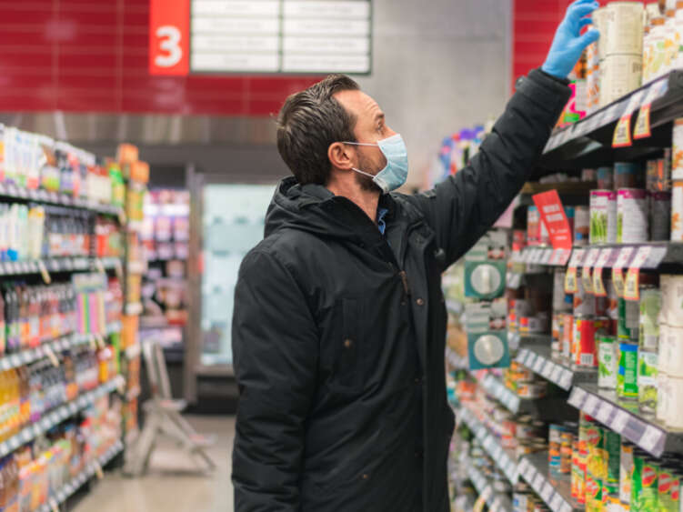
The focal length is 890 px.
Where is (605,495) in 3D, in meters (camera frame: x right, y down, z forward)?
(0.78, 0.71, 2.60)

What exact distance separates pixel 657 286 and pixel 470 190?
0.59 m

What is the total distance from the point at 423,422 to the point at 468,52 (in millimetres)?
7136

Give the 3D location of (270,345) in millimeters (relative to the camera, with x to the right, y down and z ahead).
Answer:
(-171, 215, 2139)

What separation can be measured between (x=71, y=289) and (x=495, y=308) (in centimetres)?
363

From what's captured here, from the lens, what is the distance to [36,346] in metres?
5.45

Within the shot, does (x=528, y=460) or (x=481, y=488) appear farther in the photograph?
(x=481, y=488)

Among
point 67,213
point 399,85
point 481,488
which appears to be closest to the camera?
point 481,488

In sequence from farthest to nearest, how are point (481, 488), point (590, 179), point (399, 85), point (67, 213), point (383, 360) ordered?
point (399, 85)
point (67, 213)
point (481, 488)
point (590, 179)
point (383, 360)

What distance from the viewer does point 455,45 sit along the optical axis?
8877mm

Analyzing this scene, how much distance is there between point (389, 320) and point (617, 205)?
751mm

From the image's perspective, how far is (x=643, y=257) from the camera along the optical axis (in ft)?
6.91

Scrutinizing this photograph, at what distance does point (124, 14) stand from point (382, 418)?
316 inches

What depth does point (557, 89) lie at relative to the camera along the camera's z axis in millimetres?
2446

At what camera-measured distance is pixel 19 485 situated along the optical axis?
525cm

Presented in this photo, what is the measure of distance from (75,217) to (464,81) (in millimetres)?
4218

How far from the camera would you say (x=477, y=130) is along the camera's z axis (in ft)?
15.8

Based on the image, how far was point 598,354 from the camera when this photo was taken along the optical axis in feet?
8.92

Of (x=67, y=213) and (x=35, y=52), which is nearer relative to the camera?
(x=67, y=213)

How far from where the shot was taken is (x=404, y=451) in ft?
7.40

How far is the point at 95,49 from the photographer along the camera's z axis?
30.5 ft

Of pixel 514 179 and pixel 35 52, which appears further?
pixel 35 52

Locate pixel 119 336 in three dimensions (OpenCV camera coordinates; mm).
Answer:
(-1903, 694, 7623)
